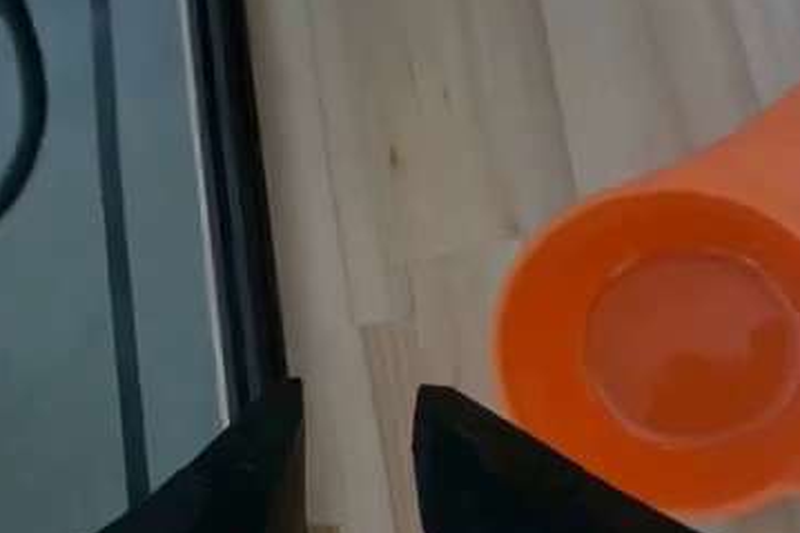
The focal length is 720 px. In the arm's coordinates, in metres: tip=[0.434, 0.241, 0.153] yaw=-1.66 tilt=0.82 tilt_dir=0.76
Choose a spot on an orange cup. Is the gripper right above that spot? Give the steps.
Orange cup: at (703, 340)
Going straight down, the gripper lands at: (646, 411)
Gap right in the image ≈ 0.017 m
Gap up in the image ≈ 0.021 m
Image right, in the arm's axes = (cos(yaw), sin(yaw)) = (cos(-1.66), sin(-1.66)) = (-0.089, -0.996)
Image up, in the arm's axes = (-sin(yaw), cos(yaw)) = (0.996, -0.089)
Move = gap right * image right + gap up * image up = 0.017 * (-0.089, -0.996) + 0.021 * (0.996, -0.089) = (0.019, -0.019) m
New position = tip + move = (0.434, 0.241) + (0.019, -0.019) = (0.453, 0.222) m
Length of the move = sqrt(0.019^2 + (-0.019)^2) = 0.027 m
Lined up (within 0.02 m)? 0.027 >= 0.02, so no
